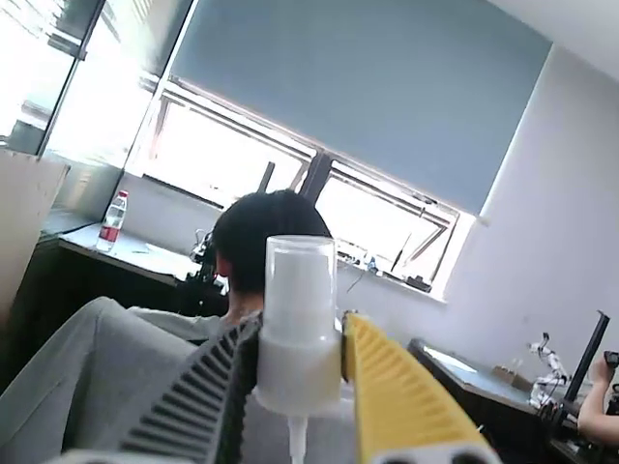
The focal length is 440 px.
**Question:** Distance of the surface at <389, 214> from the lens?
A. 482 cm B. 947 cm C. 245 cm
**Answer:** C

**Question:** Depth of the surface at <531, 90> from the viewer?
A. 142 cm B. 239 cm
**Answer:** B

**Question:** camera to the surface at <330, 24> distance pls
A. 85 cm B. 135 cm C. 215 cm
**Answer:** C

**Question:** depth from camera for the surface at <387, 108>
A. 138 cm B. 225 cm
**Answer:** B

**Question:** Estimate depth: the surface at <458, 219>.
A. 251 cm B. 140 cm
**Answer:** A

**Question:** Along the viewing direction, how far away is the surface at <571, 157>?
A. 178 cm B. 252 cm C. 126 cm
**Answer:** B

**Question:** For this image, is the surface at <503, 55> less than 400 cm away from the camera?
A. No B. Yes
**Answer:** B

